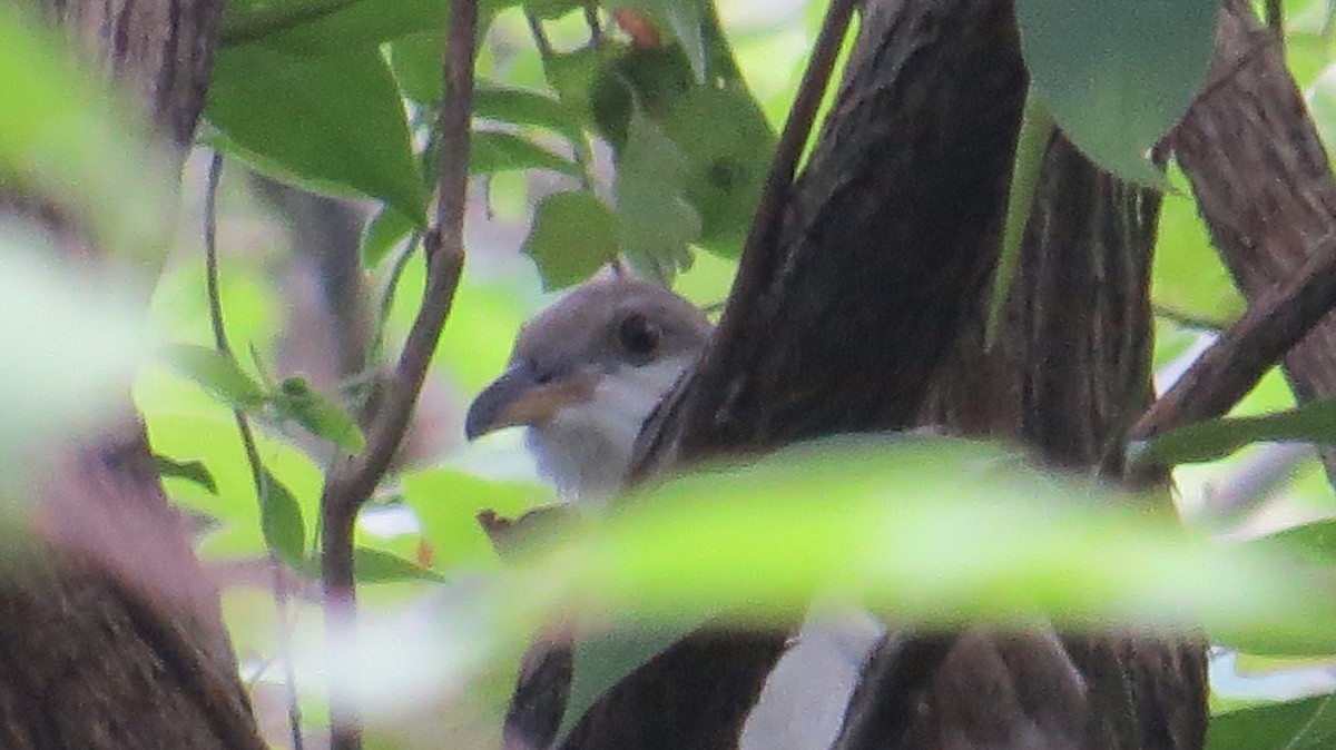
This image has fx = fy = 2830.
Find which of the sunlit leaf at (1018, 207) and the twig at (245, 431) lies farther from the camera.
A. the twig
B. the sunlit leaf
A
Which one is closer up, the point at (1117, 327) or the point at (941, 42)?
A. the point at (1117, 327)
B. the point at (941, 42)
B
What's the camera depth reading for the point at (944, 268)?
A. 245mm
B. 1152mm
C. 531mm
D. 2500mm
C
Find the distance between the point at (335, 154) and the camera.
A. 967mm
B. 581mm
B
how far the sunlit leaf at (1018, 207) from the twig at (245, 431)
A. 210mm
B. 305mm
A
